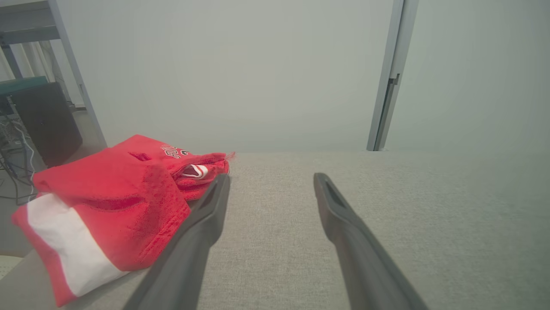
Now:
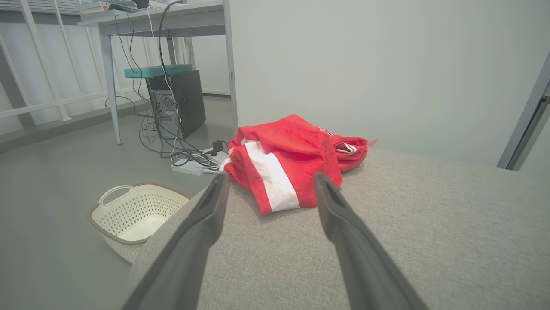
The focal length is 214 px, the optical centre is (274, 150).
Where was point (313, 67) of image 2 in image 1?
[184, 70]
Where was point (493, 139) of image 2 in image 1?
[362, 122]
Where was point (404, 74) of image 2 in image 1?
[277, 71]
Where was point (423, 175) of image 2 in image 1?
[291, 179]
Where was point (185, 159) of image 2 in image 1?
hidden
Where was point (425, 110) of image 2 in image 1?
[302, 103]
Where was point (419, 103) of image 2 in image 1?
[296, 98]
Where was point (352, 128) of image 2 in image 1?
[241, 131]
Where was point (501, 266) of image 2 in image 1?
hidden
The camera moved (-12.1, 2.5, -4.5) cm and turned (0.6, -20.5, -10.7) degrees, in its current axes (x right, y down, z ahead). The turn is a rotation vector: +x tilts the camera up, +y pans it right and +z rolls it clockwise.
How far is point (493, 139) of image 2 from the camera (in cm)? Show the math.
Same point in image 1: (362, 122)
Lens distortion: too large to triangulate
Depth ≈ 63.7 cm
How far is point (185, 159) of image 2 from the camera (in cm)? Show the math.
Same point in image 1: hidden, so can't triangulate
Depth ≈ 122.8 cm
